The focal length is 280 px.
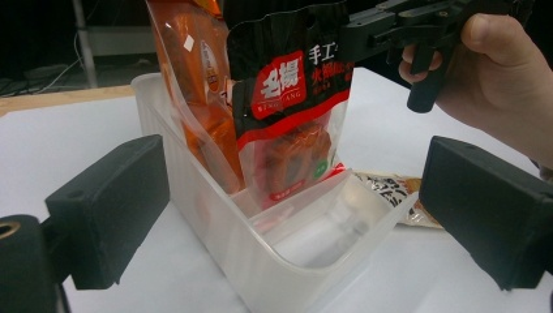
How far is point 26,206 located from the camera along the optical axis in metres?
0.24

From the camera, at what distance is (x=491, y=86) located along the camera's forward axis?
23.2 centimetres

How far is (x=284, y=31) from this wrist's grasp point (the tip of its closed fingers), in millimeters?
78

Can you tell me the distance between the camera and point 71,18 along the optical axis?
5.234ft

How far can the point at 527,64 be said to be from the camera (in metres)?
0.21

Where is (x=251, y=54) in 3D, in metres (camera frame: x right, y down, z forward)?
(-0.013, -0.054, 0.148)

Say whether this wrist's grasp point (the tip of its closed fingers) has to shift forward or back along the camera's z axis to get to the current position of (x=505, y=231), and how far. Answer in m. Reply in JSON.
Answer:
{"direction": "back", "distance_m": 0.039}

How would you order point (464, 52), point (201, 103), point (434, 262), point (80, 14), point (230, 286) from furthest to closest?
point (80, 14) > point (434, 262) > point (464, 52) > point (230, 286) > point (201, 103)

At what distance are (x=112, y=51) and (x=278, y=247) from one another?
173.1cm

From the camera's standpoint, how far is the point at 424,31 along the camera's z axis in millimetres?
187

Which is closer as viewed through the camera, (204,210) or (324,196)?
(204,210)

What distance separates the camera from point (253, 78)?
0.509 ft

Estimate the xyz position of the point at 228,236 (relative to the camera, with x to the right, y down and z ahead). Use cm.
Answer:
(-2.9, 5.0, 17.5)

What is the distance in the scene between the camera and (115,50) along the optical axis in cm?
156.6

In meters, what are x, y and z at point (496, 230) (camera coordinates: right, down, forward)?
(0.055, 0.019, 0.071)

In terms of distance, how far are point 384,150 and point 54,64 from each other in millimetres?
2071

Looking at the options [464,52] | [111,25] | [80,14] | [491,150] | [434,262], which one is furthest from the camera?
[111,25]

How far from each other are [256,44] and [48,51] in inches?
82.49

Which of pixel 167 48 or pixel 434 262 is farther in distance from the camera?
pixel 434 262

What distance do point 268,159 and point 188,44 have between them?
0.09 m

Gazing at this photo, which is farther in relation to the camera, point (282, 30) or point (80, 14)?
point (80, 14)

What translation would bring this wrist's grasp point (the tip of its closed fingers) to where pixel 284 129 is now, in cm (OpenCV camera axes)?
(0.1, -1.3, 7.4)

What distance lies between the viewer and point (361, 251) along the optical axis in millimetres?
177

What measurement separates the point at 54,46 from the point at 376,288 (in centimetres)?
213.5

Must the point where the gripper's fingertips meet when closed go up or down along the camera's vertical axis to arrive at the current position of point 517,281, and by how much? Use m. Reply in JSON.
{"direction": "down", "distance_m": 0.034}

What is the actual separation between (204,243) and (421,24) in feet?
0.74

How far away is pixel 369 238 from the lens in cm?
16.6
